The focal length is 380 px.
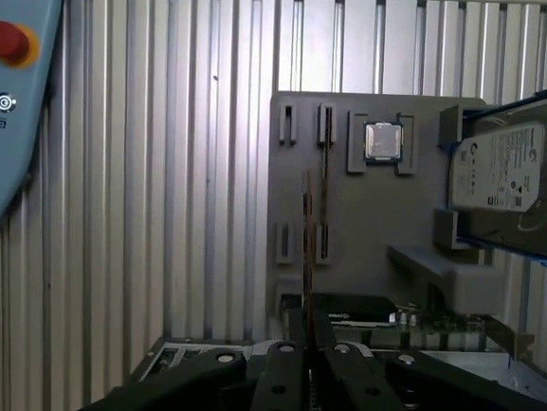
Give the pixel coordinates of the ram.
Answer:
(307, 248)

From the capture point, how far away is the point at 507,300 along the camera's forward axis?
1.207 feet

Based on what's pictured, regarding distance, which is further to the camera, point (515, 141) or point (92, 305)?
point (92, 305)

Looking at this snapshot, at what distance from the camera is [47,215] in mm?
365

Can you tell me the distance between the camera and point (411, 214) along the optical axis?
354mm

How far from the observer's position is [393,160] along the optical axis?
342 millimetres

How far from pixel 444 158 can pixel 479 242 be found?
0.091 meters

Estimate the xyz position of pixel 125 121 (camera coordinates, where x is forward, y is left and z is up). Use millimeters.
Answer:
(358, 141, 80)

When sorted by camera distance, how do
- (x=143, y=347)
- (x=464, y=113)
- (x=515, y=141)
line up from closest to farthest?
(x=515, y=141)
(x=464, y=113)
(x=143, y=347)

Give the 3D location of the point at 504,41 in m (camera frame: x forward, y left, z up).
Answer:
(0.355, -0.224, 0.159)

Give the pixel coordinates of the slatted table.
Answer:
[166,162]

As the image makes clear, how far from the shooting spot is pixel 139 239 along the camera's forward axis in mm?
365

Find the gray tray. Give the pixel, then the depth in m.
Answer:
(355, 230), 0.355 m

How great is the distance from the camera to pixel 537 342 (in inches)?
14.59

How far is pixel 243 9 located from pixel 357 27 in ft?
0.362

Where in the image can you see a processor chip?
(383, 142)

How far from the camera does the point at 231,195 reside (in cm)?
36.2

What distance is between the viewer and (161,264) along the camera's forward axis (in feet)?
1.202

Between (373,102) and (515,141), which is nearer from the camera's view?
(515,141)

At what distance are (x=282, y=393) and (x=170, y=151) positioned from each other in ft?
1.008

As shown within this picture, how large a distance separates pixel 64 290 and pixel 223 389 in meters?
0.334

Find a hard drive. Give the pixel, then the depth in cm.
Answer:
[511, 176], 26.1 cm
